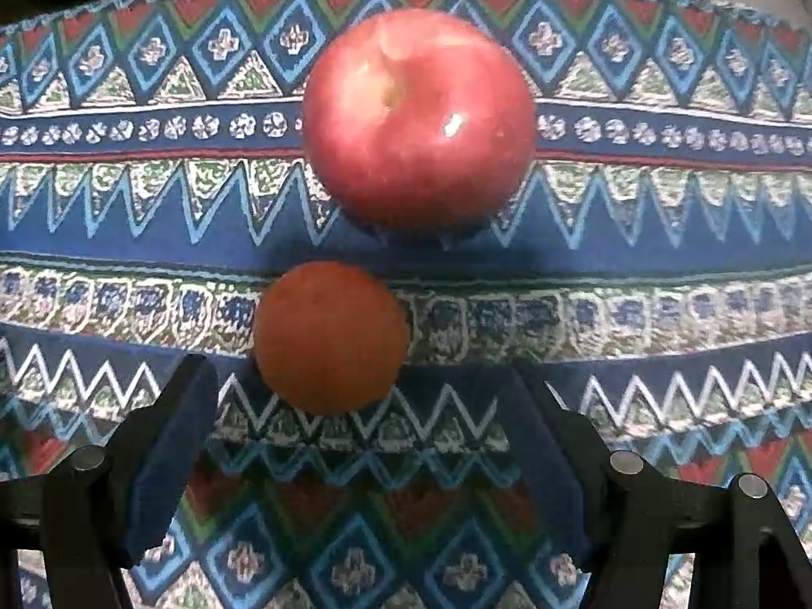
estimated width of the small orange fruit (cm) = 4.5
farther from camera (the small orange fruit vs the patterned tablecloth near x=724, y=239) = patterned tablecloth
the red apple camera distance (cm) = 12.1
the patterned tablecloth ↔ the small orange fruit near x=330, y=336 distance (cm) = 16.8
